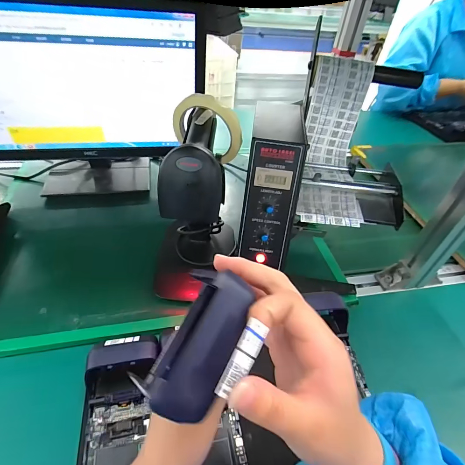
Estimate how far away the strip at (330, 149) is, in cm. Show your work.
Endpoints: (343, 58), (328, 224)
True size ≈ 24.9 cm
Size in pixels = sqrt((343 - 328)^2 + (224 - 58)^2) = 167 px
Focal length ≈ 300 px
Distance = focal length * true size / size in pixels = 300 * 24.9 / 167 = 44.7 cm
